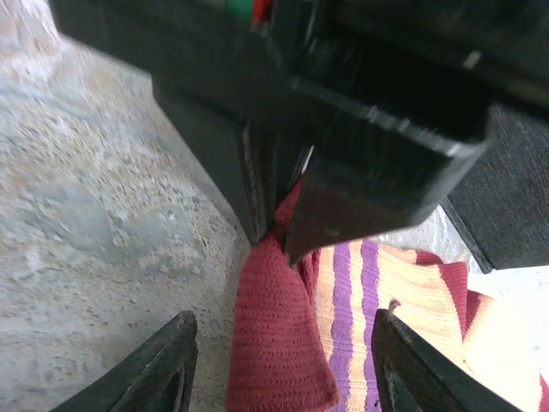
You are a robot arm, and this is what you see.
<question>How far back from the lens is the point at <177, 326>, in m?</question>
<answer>0.081 metres</answer>
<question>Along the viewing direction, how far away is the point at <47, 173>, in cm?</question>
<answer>9.4 centimetres</answer>
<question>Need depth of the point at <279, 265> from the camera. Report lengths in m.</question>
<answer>0.107 metres</answer>
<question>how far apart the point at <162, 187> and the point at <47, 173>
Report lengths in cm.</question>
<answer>3.3 centimetres</answer>
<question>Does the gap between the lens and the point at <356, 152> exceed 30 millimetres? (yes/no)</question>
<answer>yes</answer>
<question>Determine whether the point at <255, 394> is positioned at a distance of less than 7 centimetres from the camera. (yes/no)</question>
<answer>no</answer>
